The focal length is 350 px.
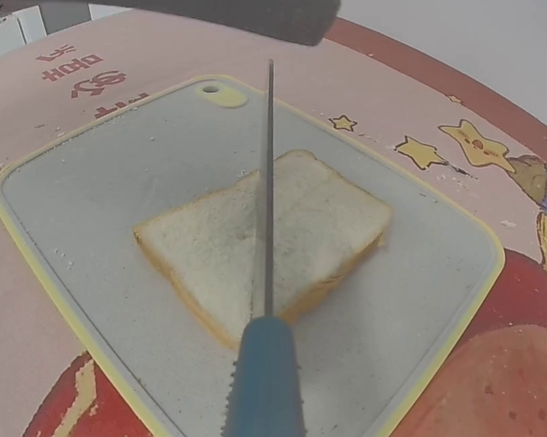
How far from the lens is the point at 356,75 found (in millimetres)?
334

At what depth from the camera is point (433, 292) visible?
0.511 ft

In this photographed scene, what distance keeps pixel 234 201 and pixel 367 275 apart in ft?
0.23

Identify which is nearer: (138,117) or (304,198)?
(304,198)

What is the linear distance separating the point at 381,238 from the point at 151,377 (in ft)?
0.42

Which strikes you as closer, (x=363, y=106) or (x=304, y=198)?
(x=304, y=198)

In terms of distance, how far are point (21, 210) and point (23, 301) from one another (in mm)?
66

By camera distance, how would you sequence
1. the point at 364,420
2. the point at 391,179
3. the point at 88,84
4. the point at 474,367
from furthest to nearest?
the point at 88,84 → the point at 391,179 → the point at 474,367 → the point at 364,420

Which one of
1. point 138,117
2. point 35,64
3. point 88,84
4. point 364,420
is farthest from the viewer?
point 35,64

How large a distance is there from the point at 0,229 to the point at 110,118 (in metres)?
0.11

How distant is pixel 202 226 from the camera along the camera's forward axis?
155 millimetres

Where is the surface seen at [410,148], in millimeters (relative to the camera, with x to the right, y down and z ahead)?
(97, -53, 249)

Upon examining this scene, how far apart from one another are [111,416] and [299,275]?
0.09 meters

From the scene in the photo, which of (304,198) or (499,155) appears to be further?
(499,155)

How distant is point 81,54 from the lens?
35.5cm

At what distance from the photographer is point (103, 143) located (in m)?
0.22

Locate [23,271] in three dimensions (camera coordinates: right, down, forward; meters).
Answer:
(-0.124, 0.020, 0.149)

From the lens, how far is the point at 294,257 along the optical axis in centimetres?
14.4

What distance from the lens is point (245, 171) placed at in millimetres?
206

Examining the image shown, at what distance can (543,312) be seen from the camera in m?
0.16

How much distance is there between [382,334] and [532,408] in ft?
0.27

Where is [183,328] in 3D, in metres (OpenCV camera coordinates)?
(-0.036, 0.043, 0.132)

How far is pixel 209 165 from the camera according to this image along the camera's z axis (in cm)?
20.8
